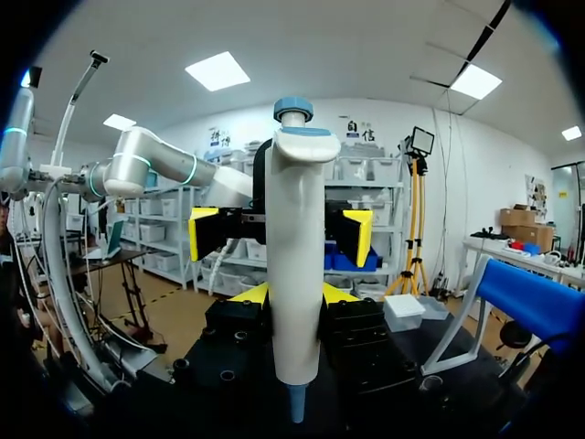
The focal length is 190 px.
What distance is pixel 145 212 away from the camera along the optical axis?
236.2cm

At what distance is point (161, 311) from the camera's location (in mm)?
1482

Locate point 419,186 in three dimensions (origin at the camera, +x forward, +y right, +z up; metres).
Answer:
(1.928, 1.445, 0.328)

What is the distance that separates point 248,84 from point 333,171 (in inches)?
61.16

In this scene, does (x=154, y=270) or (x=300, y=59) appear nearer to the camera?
(x=300, y=59)

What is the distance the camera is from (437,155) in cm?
200.0

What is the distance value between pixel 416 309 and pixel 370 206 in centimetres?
129.3

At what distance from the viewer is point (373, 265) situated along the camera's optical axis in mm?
1649

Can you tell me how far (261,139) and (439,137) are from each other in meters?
2.50

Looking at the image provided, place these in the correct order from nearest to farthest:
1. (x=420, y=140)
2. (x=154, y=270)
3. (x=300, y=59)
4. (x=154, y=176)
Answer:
(x=420, y=140), (x=300, y=59), (x=154, y=270), (x=154, y=176)

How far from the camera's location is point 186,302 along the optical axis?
1.80 meters

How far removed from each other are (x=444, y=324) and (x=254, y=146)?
2.06 metres

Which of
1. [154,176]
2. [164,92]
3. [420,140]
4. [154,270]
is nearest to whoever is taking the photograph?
[420,140]

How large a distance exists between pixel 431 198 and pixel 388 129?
3.465 feet

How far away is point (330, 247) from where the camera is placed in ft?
7.17

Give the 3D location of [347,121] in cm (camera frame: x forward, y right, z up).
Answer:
(223.5, 66.5, 120.1)

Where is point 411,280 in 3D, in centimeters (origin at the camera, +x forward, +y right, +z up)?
(144.8, 104.4, -60.0)

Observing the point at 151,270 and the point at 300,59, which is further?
the point at 151,270

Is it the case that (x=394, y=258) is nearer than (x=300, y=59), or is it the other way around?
(x=300, y=59)

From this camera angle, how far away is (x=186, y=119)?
269.9cm

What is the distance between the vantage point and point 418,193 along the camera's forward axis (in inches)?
77.04

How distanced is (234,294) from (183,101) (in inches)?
108.56

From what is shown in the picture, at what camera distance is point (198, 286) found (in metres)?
2.13
